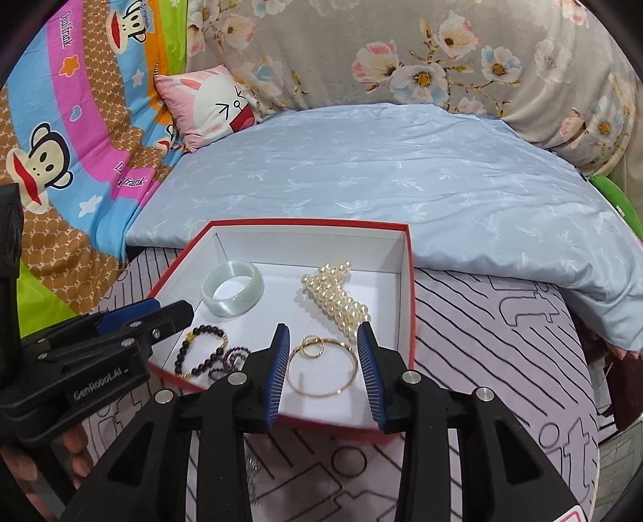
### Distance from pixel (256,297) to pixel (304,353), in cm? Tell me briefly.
About 8.3 centimeters apart.

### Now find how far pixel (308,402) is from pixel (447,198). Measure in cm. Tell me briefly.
I get 31.4 centimeters.

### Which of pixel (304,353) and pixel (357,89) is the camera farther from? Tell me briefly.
Pixel (357,89), it's more distant.

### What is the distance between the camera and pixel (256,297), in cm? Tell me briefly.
The depth is 25.6 centimeters.

